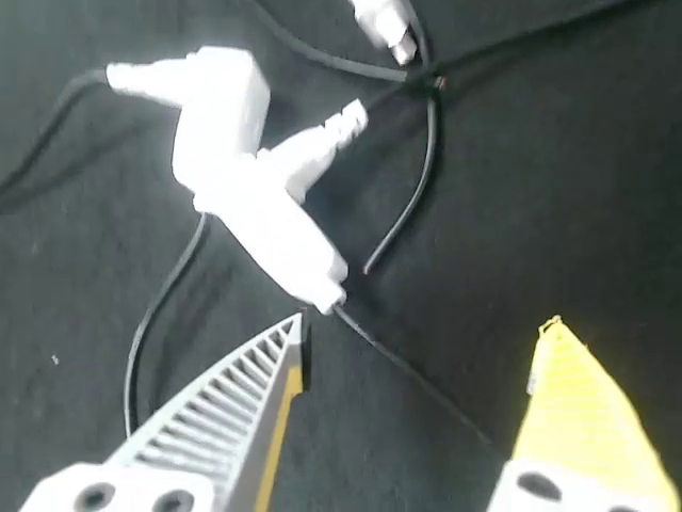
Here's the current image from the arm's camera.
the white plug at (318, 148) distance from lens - 16.2 cm
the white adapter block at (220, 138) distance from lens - 16.1 cm
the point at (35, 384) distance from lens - 19.0 cm
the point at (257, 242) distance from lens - 15.1 cm
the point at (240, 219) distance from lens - 15.3 cm
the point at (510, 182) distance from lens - 16.2 cm
